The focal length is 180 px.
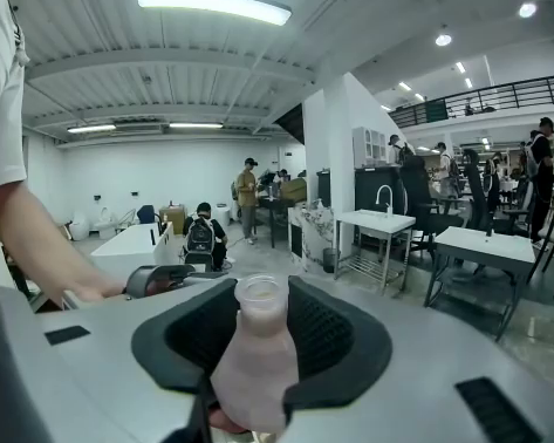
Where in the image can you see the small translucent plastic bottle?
(258, 363)

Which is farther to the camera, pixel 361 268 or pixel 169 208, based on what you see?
pixel 169 208

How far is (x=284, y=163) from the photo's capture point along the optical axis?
5.69 meters

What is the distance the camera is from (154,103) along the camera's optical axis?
260.6 cm

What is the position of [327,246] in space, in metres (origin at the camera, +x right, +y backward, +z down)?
(0.701, -2.467, 0.359)

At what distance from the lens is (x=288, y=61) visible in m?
1.94

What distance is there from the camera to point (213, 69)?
6.429 feet

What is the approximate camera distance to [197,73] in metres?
1.96

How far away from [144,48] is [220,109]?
2.19 m

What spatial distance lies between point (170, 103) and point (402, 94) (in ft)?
28.24

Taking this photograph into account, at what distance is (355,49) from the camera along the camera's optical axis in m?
1.47

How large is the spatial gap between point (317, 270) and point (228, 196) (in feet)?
12.12

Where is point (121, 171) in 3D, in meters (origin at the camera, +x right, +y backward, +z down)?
(-4.321, -3.716, -1.241)

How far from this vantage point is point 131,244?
1777 millimetres

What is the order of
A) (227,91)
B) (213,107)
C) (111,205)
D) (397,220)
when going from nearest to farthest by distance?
(397,220) < (227,91) < (213,107) < (111,205)

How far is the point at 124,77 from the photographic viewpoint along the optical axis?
61.23 inches

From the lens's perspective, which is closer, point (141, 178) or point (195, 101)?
point (195, 101)

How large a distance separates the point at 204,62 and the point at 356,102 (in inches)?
127.05
